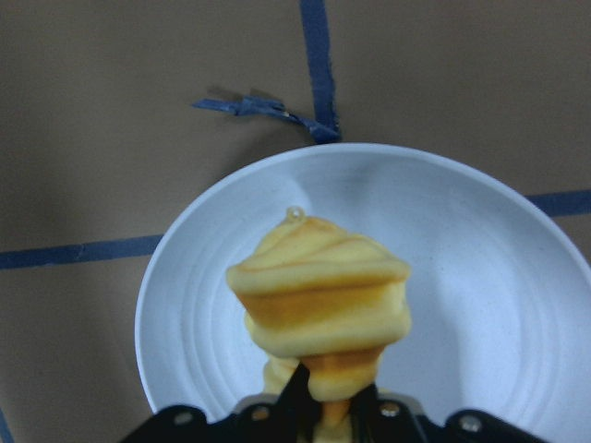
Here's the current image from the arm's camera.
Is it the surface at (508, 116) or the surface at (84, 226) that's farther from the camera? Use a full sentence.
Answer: Checking the surface at (508, 116) against the surface at (84, 226), the farther from the camera turns out to be the surface at (84, 226).
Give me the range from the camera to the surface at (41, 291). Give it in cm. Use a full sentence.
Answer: The distance between the lens and the surface at (41, 291) is 23.8cm.
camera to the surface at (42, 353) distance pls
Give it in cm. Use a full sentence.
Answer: Measured from the camera, the surface at (42, 353) is 25.2cm away.
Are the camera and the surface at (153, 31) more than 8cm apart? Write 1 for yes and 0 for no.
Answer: 1
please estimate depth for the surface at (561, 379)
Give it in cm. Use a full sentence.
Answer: The surface at (561, 379) appears at a camera distance of 18.7cm.
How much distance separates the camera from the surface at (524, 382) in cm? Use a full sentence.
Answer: Measured from the camera, the surface at (524, 382) is 19.3cm away.
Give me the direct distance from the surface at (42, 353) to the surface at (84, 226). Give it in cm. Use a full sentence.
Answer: As the crow flies, the surface at (42, 353) to the surface at (84, 226) is 9.3cm.
